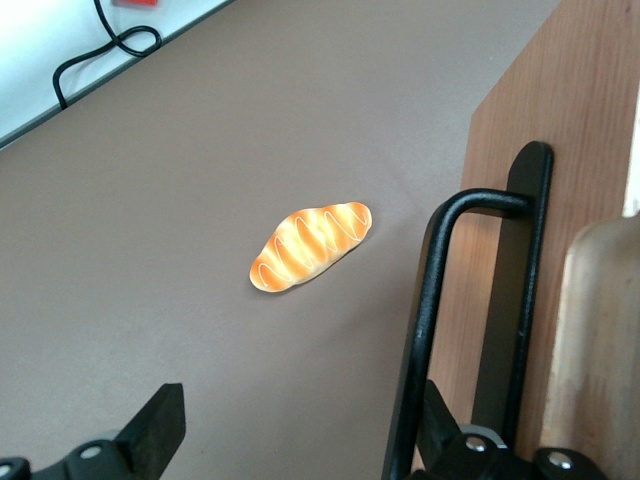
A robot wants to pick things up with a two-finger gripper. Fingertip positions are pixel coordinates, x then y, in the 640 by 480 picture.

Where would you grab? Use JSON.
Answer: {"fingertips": [[287, 209], [333, 278]]}

